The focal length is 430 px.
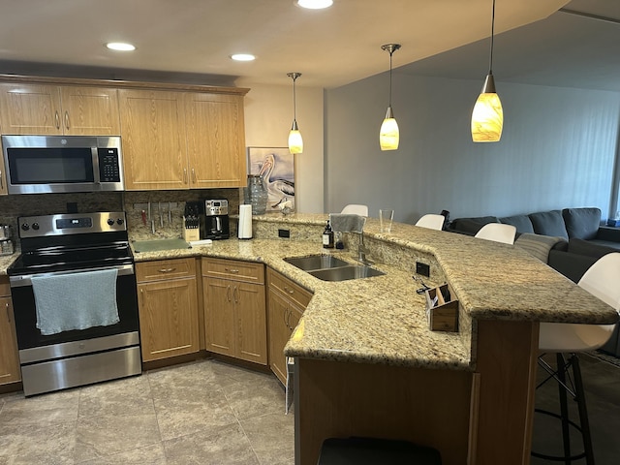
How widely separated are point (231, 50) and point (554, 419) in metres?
3.06

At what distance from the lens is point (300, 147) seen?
3.71 meters

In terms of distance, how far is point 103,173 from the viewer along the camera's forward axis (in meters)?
3.29

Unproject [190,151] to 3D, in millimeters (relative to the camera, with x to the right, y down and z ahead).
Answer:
(-992, -671, 3576)

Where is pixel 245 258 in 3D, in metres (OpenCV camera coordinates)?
(-0.46, 0.18, 3.10)

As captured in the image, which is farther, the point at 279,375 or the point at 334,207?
the point at 334,207

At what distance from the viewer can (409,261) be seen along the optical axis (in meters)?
2.59

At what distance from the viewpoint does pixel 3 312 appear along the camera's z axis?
288 cm

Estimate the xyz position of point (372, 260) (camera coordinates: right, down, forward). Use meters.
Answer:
(0.43, 0.19, 2.97)

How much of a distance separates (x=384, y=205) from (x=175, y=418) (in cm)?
344

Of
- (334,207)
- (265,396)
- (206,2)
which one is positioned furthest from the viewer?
(334,207)

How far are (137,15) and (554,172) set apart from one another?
255 inches

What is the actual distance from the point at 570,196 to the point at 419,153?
3156mm

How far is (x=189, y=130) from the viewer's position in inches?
140

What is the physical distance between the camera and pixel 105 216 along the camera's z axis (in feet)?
11.5

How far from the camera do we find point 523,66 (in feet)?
15.8

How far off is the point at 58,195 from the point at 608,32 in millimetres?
4625

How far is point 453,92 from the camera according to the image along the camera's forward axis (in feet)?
18.1

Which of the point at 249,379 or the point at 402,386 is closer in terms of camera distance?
the point at 402,386

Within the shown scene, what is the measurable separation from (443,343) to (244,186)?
2.64 metres

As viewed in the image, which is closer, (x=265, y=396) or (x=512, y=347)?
(x=512, y=347)

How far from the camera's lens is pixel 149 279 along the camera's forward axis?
10.5 feet

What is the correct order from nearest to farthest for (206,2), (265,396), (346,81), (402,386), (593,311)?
(593,311) < (402,386) < (206,2) < (265,396) < (346,81)
